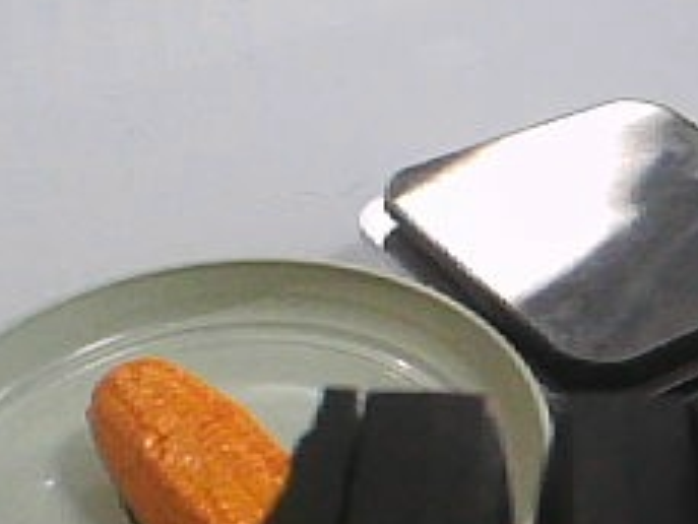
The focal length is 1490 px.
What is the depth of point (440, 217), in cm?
53.8
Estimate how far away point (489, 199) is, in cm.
55.2
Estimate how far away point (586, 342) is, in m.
0.478
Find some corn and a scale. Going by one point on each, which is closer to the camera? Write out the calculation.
Corn: at (196, 467), depth ≈ 41.1 cm
Scale: at (650, 263), depth ≈ 51.8 cm
Compare the depths: 41.1 < 51.8
Answer: corn
